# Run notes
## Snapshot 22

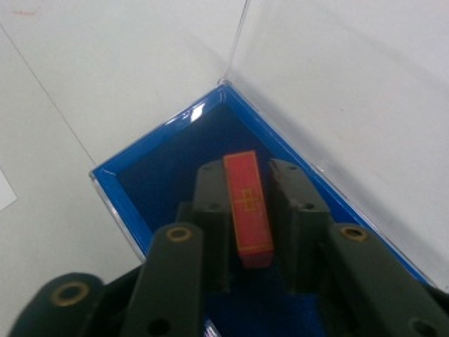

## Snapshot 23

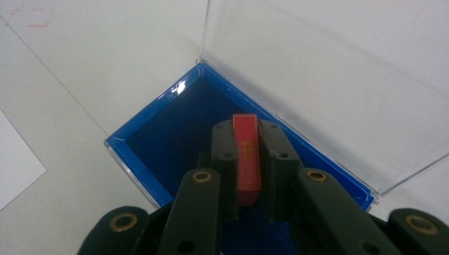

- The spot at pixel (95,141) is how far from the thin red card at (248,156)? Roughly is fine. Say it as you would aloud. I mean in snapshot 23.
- Five inches.
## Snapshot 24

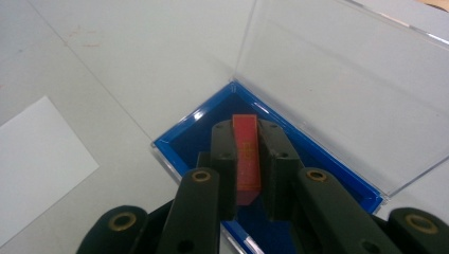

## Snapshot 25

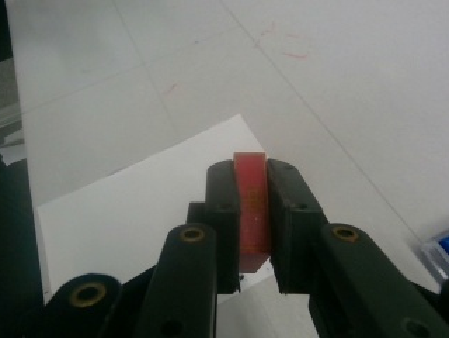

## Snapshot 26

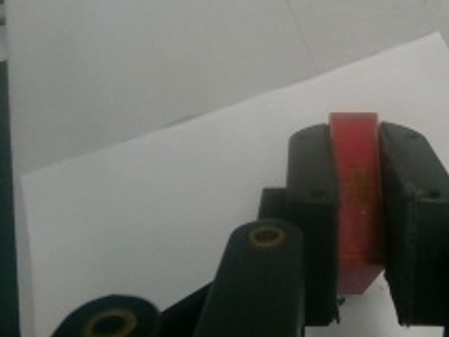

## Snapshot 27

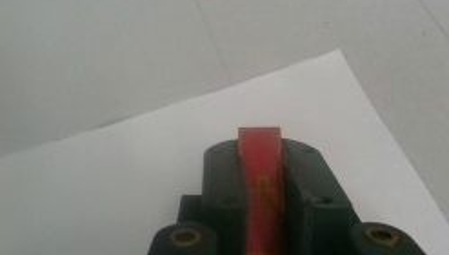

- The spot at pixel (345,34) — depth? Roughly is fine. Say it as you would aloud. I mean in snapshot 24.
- Nine inches.
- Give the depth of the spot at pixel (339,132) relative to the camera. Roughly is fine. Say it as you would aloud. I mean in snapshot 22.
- Six inches.
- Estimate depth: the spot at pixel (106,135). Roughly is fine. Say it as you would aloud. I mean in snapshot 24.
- Eight inches.
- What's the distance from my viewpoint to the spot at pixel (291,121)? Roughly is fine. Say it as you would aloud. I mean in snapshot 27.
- Six inches.
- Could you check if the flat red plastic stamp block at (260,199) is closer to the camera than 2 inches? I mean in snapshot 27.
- No.
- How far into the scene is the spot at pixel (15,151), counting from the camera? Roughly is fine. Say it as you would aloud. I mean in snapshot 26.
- Seven inches.
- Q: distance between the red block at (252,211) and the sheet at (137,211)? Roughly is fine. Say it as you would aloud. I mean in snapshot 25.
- Five inches.
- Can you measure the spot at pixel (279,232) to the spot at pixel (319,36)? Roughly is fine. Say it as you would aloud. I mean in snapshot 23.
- Six inches.
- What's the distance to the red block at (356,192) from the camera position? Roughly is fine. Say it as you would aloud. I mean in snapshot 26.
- Four inches.
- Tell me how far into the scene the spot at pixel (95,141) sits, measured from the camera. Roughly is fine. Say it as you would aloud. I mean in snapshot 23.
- Six inches.
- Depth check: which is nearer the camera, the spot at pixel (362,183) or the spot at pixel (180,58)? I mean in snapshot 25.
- The spot at pixel (362,183).
